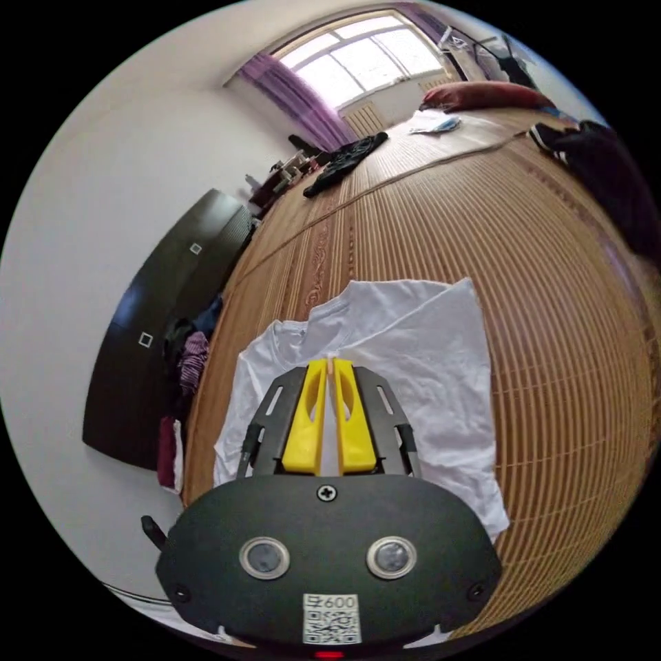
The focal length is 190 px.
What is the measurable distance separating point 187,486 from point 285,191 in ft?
8.027

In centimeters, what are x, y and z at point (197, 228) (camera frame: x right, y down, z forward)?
(-120.4, -102.7, 138.5)

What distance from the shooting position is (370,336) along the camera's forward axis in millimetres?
329

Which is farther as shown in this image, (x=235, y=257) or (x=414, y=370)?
(x=235, y=257)

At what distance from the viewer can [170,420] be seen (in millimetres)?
735

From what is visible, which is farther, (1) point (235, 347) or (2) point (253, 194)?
(2) point (253, 194)

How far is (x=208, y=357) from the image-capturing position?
885 millimetres

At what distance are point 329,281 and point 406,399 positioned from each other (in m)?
0.332

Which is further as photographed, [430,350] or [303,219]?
[303,219]

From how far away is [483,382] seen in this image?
19.0cm

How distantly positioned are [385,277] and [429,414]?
26.2 cm

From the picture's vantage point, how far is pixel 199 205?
140.0 cm

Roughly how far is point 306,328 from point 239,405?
30.5cm

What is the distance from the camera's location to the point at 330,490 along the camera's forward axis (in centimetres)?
4.5

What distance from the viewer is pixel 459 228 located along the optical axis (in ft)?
0.937

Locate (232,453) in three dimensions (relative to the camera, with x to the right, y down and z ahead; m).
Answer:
(-0.260, 0.314, 0.443)

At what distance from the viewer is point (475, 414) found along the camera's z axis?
18.3cm

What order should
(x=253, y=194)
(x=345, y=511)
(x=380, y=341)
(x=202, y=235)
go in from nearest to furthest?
(x=345, y=511)
(x=380, y=341)
(x=202, y=235)
(x=253, y=194)

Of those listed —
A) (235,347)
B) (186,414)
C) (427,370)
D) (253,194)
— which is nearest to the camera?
(427,370)

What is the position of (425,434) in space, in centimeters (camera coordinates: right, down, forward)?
(12.6, 12.2, 21.3)

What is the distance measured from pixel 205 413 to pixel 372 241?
855 millimetres

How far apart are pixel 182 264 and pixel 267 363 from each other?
1.462 m

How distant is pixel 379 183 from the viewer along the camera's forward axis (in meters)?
0.523
